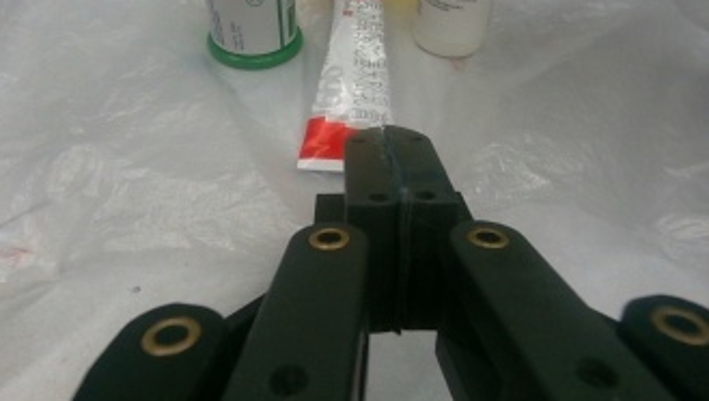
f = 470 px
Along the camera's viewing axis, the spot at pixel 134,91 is 173 millimeters out.
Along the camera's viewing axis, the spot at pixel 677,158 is 168 millimeters out.
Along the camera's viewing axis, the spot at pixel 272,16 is 180 millimeters out.
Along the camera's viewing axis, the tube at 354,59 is 181 millimeters out.
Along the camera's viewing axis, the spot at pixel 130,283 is 128 millimeters out.
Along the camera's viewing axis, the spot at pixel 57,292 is 126 millimeters out.
